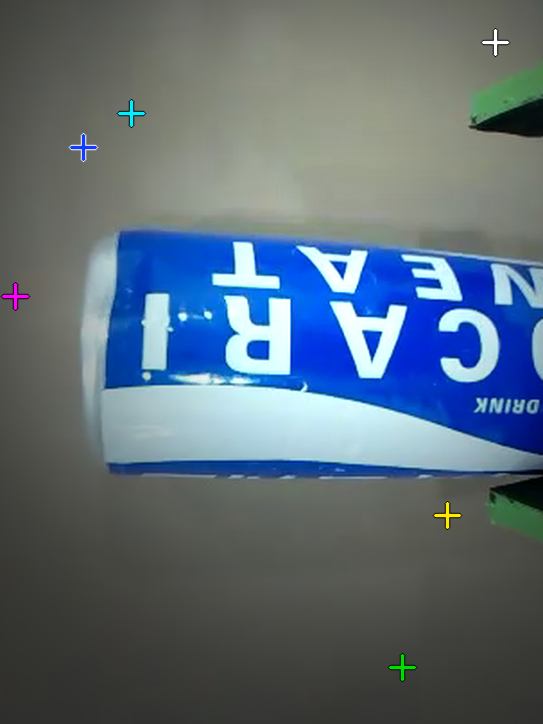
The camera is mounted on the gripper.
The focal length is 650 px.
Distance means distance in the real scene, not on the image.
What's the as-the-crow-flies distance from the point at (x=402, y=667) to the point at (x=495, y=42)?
The distance from the point at (x=402, y=667) to the point at (x=495, y=42) is 204mm.

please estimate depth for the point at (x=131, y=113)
The distance from the camera to the point at (x=131, y=113) is 178mm.

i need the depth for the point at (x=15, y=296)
In this image, the depth of the point at (x=15, y=296) is roughly 171mm.

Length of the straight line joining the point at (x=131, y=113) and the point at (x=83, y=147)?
A string stretched from the point at (x=131, y=113) to the point at (x=83, y=147) would measure 17mm.

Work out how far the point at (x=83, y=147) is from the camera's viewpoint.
From the viewpoint of this photo, the point at (x=83, y=147) is 176mm away.

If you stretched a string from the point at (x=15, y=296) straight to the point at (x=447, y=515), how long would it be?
The distance from the point at (x=15, y=296) to the point at (x=447, y=515) is 140mm.

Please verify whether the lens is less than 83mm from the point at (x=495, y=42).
Nope.

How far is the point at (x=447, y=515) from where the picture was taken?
The distance between the lens and the point at (x=447, y=515) is 187mm.

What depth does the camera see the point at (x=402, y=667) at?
The estimated depth of the point at (x=402, y=667) from the camera is 186mm.

